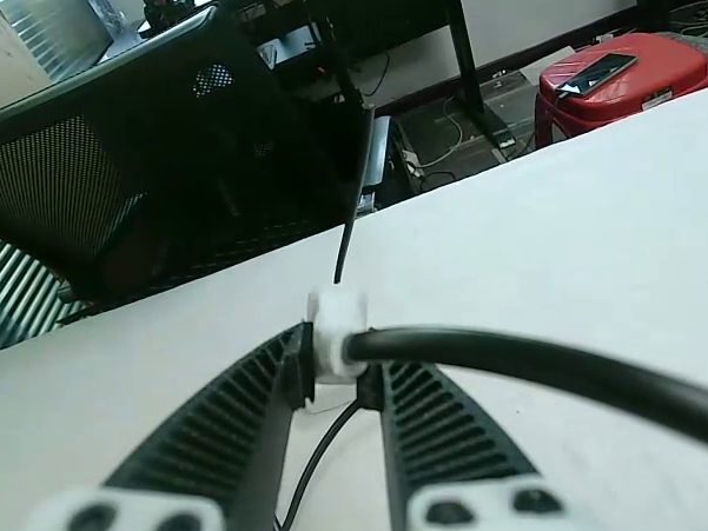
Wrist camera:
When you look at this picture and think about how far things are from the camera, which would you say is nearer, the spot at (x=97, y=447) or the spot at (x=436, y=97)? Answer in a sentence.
The spot at (x=97, y=447) is in front.

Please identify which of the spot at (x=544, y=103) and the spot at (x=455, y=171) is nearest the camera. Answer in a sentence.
It's the spot at (x=544, y=103).

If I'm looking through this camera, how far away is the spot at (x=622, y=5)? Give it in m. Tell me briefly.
Looks like 2.09 meters.

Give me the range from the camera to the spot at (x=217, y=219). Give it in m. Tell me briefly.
Looks like 0.79 meters.

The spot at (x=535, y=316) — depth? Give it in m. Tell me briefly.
Looks like 0.34 meters.

